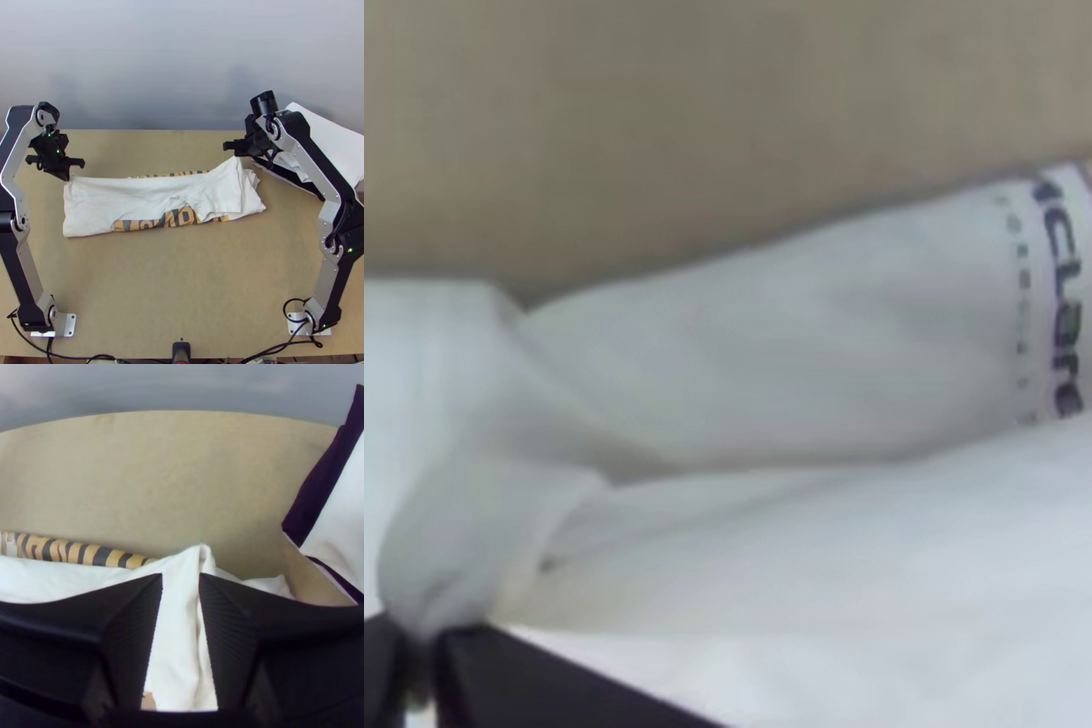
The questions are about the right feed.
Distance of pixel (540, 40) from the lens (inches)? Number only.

6.7

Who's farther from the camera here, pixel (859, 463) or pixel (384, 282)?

pixel (859, 463)

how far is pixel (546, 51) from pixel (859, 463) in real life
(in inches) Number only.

4.1

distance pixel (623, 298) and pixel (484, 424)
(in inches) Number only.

1.4

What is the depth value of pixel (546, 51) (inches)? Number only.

6.7

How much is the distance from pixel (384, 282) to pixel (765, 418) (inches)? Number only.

3.1

